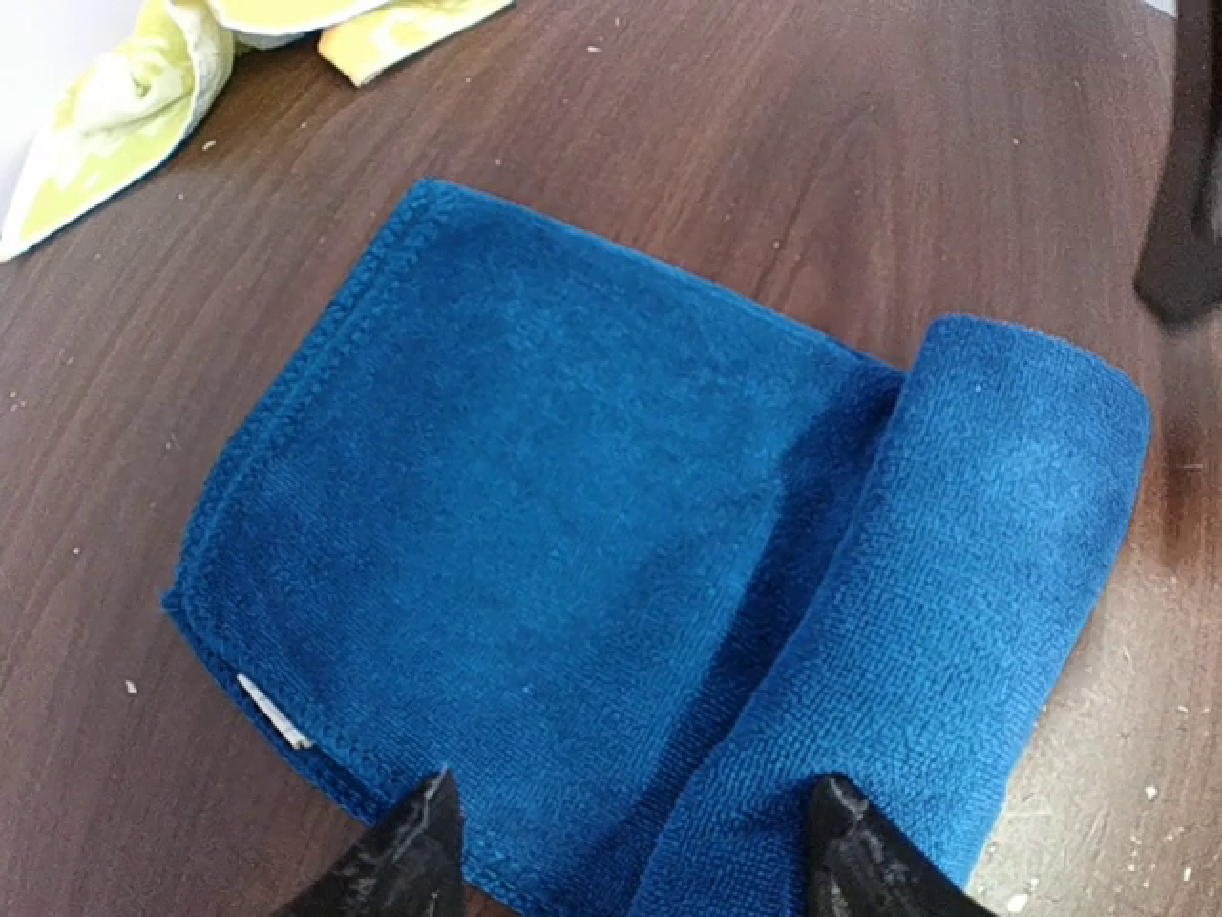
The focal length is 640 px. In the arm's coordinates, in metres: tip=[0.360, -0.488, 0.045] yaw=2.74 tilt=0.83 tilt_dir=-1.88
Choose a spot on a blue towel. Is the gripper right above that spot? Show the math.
Blue towel: at (566, 526)
Where the gripper would land: (645, 797)
Offset right in the image ≈ -0.017 m
Offset up in the image ≈ 0.056 m
Image right, in the arm's axes = (cos(yaw), sin(yaw)) = (cos(2.74), sin(2.74)) = (-0.920, 0.391)
Image up, in the arm's axes = (-sin(yaw), cos(yaw)) = (-0.391, -0.920)
Move = offset right × image right + offset up × image up = -0.017 × (-0.920, 0.391) + 0.056 × (-0.391, -0.920) = (-0.006, -0.058) m
Goal = tip + move = (0.360, -0.488) + (-0.006, -0.058) = (0.354, -0.546) m
Distance to move = √((-0.006)² + (-0.058)²) = 0.058 m
Lined up (within 0.02 m)? 0.058 ≥ 0.02, so no
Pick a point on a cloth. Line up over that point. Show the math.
Cloth: at (142, 100)
Where the gripper would land: (645, 797)
Offset right in the image ≈ -0.241 m
Offset up in the image ≈ 0.263 m
Image right, in the arm's axes = (cos(yaw), sin(yaw)) = (cos(2.74), sin(2.74)) = (-0.920, 0.391)
Image up, in the arm's axes = (-sin(yaw), cos(yaw)) = (-0.391, -0.920)
Move = offset right × image right + offset up × image up = -0.241 × (-0.920, 0.391) + 0.263 × (-0.391, -0.920) = (0.119, -0.336) m
Goal = tip + move = (0.360, -0.488) + (0.119, -0.336) = (0.479, -0.824) m
Distance to move = √(0.119² + (-0.336)²) = 0.356 m
Lined up before moving (within 0.02 m)? 0.356 ≥ 0.02, so no
